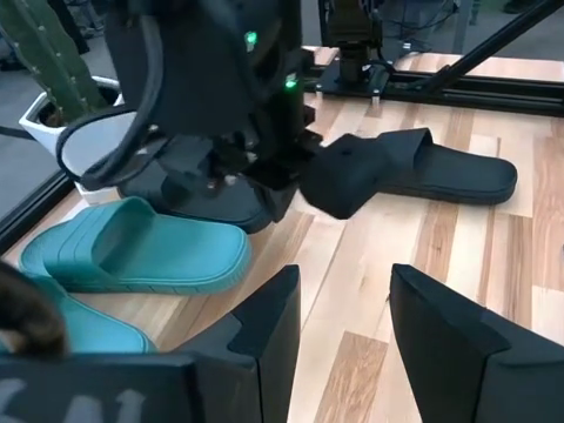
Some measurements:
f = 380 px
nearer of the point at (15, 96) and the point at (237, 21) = point at (237, 21)
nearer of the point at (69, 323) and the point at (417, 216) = point at (69, 323)
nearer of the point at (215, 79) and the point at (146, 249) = point at (215, 79)
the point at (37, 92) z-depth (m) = 2.851
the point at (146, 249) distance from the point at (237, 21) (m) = 0.328
